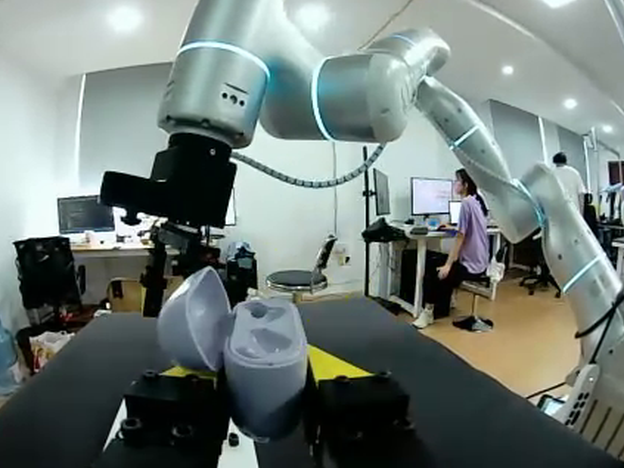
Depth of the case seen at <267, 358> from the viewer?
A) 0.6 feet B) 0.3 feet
B)

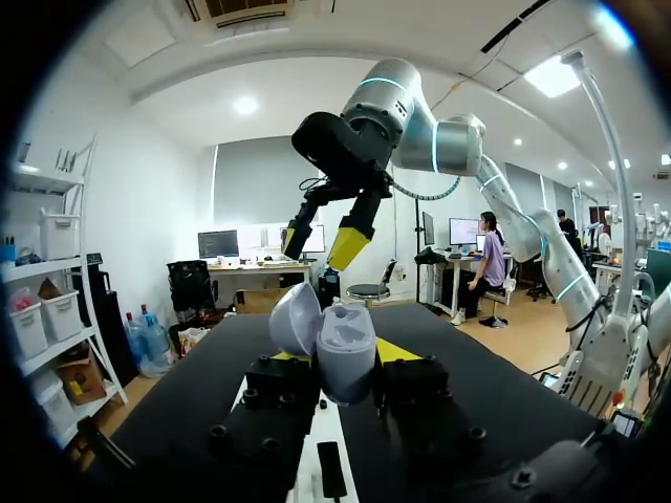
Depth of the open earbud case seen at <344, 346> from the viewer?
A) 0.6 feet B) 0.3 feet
B)

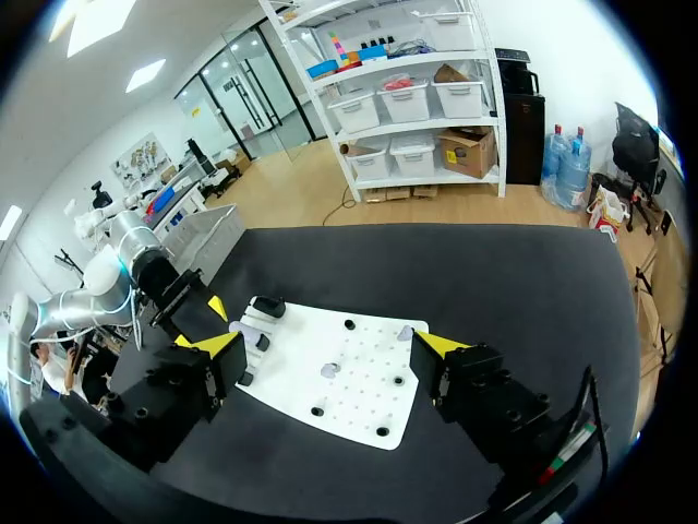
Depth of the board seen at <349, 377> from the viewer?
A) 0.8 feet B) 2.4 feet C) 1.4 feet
A)

